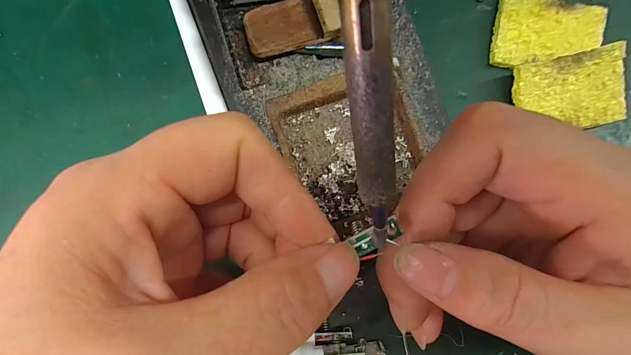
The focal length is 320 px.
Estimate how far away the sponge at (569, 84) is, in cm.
16.3
